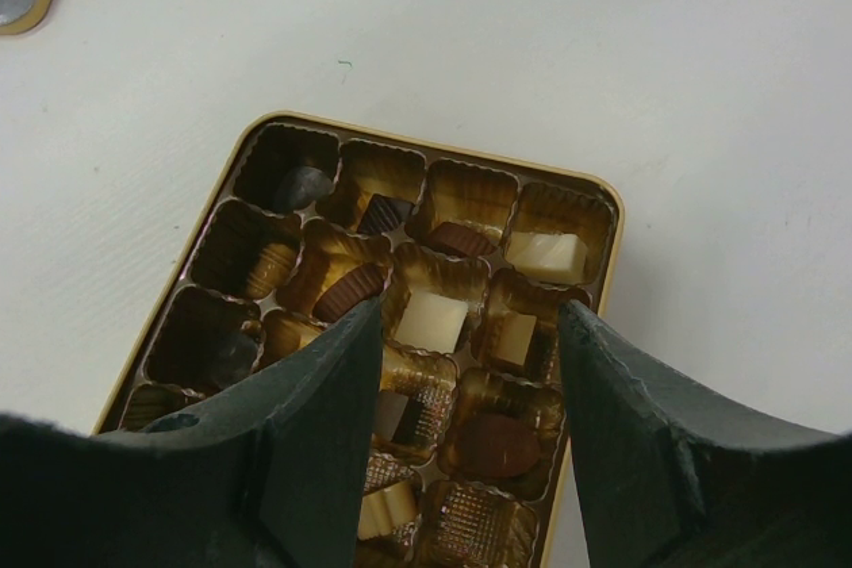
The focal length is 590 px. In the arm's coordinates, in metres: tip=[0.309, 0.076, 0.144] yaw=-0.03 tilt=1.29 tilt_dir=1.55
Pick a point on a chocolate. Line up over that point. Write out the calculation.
Chocolate: at (360, 284)
Spot straight below the gripper: (486, 381)
Gap right in the picture ≈ -0.055 m
Gap up in the picture ≈ 0.044 m
Picture right, in the arm's axes = (cos(yaw), sin(yaw)) = (cos(-0.03), sin(-0.03)) = (1.000, -0.030)
Picture up, in the arm's axes = (-sin(yaw), cos(yaw)) = (0.030, 1.000)
Move = gap right · picture right + gap up · picture up = -0.055 · (1.000, -0.030) + 0.044 · (0.030, 1.000) = (-0.054, 0.046) m
New position = tip + move = (0.309, 0.076) + (-0.054, 0.046) = (0.255, 0.122) m
Distance to move = √((-0.054)² + 0.046²) = 0.071 m
Lined up before the move (within 0.02 m)? 0.071 ≥ 0.02, so no
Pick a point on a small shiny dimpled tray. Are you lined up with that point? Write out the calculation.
Small shiny dimpled tray: at (356, 213)
Spot straight below the gripper: (486, 381)
Gap right in the picture ≈ -0.063 m
Gap up in the picture ≈ 0.084 m
Picture right, in the arm's axes = (cos(yaw), sin(yaw)) = (cos(-0.03), sin(-0.03)) = (1.000, -0.030)
Picture up, in the arm's axes = (-sin(yaw), cos(yaw)) = (0.030, 1.000)
Move = gap right · picture right + gap up · picture up = -0.063 · (1.000, -0.030) + 0.084 · (0.030, 1.000) = (-0.060, 0.086) m
New position = tip + move = (0.309, 0.076) + (-0.060, 0.086) = (0.249, 0.162) m
Distance to move = √((-0.060)² + 0.086²) = 0.105 m
Lined up (within 0.02 m)? 0.105 ≥ 0.02, so no
